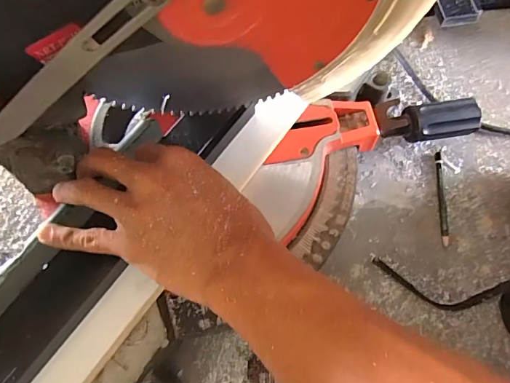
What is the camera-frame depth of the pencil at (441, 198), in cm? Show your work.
Opposite edges: (437, 151), (446, 247)
Real size across the view ≈ 10.6 cm
Size in pixels = √((446 − 437)² + (247 − 151)²) = 96 px
Focal length ≈ 420 px
Distance from the camera = focal length × real size ÷ size in pixels = 420 × 10.6 ÷ 96 = 46.4 cm
